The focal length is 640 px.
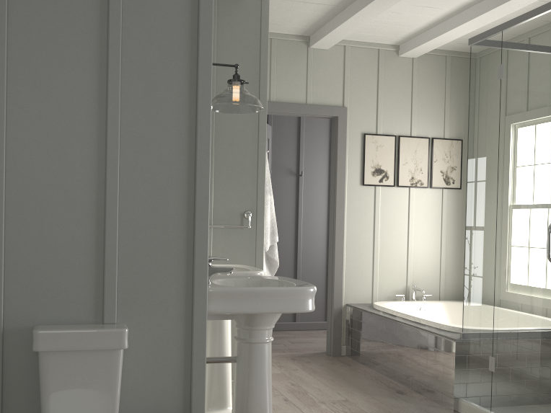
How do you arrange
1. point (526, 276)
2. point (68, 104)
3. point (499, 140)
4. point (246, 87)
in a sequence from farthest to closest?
point (246, 87), point (499, 140), point (526, 276), point (68, 104)

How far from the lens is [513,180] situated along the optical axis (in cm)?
368

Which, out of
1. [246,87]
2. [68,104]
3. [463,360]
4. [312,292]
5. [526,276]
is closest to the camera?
[68,104]

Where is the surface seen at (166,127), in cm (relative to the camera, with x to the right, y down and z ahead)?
(-42, -30, 242)

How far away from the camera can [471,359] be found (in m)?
3.97

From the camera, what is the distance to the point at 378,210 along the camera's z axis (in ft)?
18.9

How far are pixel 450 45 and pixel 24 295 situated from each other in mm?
4661

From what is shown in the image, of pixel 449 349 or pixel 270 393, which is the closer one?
pixel 270 393

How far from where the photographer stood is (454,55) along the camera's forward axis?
6.00 m

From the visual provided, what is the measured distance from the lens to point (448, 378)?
4106 millimetres

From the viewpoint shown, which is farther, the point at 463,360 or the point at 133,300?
the point at 463,360

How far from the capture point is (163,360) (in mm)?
2404

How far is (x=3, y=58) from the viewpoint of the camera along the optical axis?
88.3 inches

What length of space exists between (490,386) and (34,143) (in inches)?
115

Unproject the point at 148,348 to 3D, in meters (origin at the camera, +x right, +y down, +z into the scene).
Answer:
(-0.48, 0.54, 2.39)

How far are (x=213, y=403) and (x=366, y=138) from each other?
9.73 feet

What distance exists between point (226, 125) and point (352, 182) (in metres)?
1.75

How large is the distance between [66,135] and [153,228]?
1.54 feet

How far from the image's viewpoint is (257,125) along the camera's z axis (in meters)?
4.37

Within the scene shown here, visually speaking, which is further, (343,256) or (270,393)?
(343,256)

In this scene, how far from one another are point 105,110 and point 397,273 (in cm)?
399

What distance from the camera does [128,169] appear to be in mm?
2375

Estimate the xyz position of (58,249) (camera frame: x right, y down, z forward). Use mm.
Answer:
(-796, 158, 2295)
